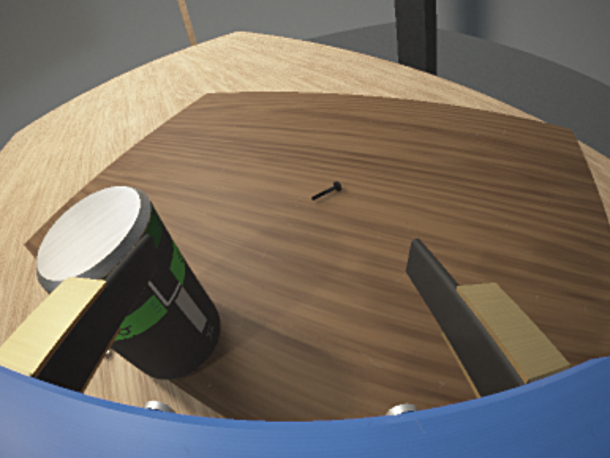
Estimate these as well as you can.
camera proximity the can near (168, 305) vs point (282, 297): The can near (168, 305).
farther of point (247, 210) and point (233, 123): Point (233, 123).
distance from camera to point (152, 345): 149 millimeters.
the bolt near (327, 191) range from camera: 288 millimeters.
